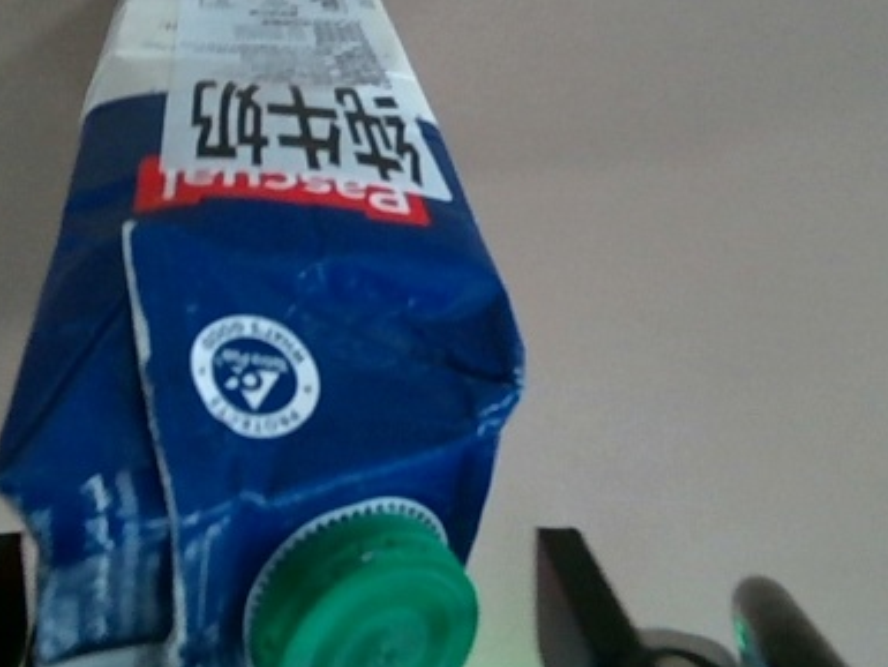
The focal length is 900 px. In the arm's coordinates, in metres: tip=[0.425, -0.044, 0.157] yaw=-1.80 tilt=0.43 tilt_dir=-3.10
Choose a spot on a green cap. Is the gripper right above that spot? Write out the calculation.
Green cap: at (363, 621)
Where the gripper would land: (281, 548)
Offset right in the picture ≈ 0.009 m
Offset up in the picture ≈ 0.032 m, ignoring height (the point only appears below the landing spot because of the viewpoint)
Picture right, in the arm's axes = (cos(yaw), sin(yaw)) = (cos(-1.80), sin(-1.80)) = (-0.227, -0.974)
Picture up, in the arm's axes = (-sin(yaw), cos(yaw)) = (0.974, -0.227)
Move = offset right × picture right + offset up × picture up = 0.009 × (-0.227, -0.974) + 0.032 × (0.974, -0.227) = (0.029, -0.016) m
Target = tip + move = (0.425, -0.044) + (0.029, -0.016) = (0.454, -0.060) m
Length of the move = √(0.029² + (-0.016)²) = 0.033 m
Lined up (within 0.02 m)? 0.033 ≥ 0.02, so no
